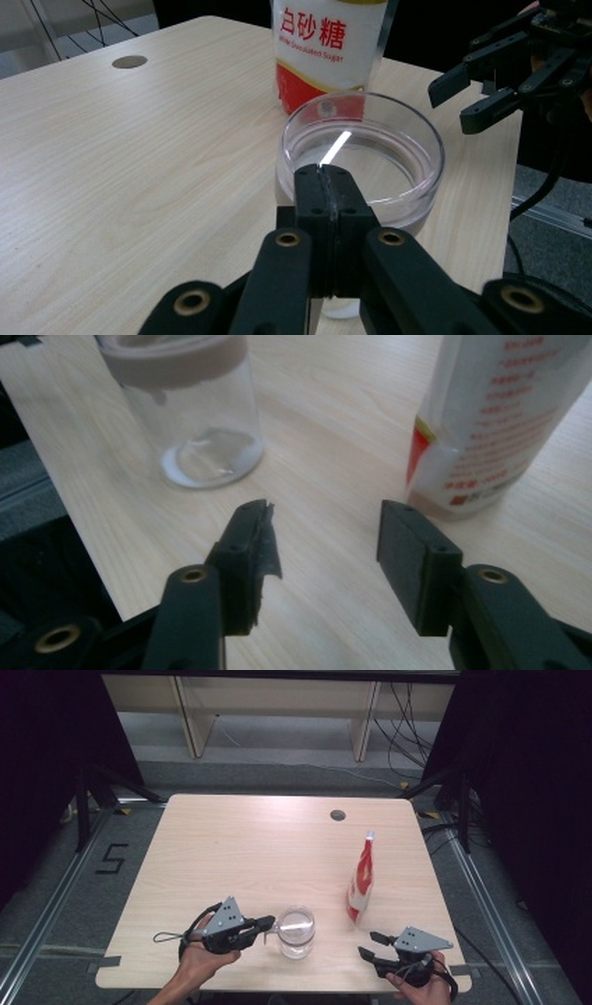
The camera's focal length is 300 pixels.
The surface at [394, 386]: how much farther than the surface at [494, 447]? Approx. 16.3 centimeters
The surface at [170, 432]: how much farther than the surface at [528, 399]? Approx. 6.6 centimeters
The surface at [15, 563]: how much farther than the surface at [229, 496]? Approx. 11.0 centimeters
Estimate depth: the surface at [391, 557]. Approx. 9.1 centimeters
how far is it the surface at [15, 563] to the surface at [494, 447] Approx. 44.1 centimeters
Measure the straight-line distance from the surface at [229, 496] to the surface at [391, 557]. Approx. 14.4 centimeters
